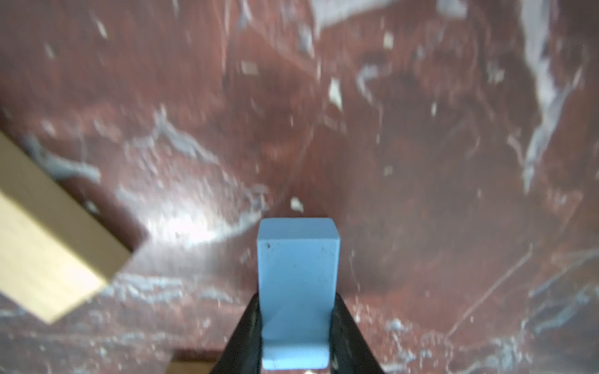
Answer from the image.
Pixel <457, 173> appears at a camera distance of 8.6 centimeters.
The tan bar at <48, 245> has a depth from the camera of 6.5 centimeters.
Between the blue block at <298, 269> and pixel <457, 173>, the distance is 7.3 centimeters.
The range from the camera to the blue block at <298, 269> is 7.5 centimeters.
Relative to the camera, pixel <452, 152> sits at a depth of 8.2 centimeters.
Between pixel <63, 196> and pixel <450, 264>, the one lying at greater depth is pixel <450, 264>.
The vector from pixel <60, 31> to the tan bar at <48, 245> has a length of 5.9 centimeters.
Relative to the camera, pixel <161, 335> sits at a depth of 9.9 centimeters.
